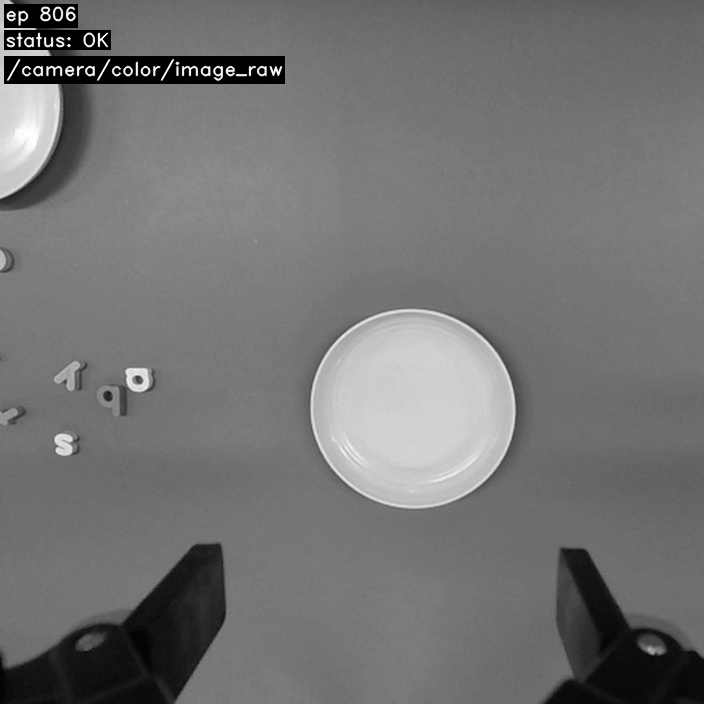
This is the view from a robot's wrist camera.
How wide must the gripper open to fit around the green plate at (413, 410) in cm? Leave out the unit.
20.0
